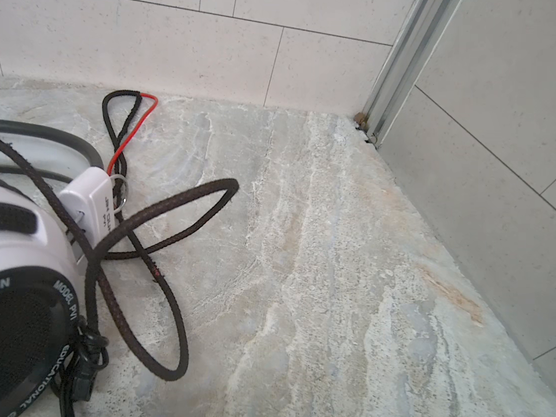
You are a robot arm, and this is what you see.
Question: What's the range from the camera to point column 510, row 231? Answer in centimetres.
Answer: 35.1 centimeters

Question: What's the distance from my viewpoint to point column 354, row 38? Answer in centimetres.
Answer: 45.3 centimeters

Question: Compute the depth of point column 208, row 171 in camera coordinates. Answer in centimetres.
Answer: 29.8 centimeters

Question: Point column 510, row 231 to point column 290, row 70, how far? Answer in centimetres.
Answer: 28.5 centimeters

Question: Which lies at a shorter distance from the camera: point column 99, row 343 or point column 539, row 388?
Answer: Point column 99, row 343

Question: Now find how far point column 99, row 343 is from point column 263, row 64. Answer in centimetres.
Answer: 37.7 centimeters

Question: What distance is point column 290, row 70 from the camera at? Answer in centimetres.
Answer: 45.1 centimeters

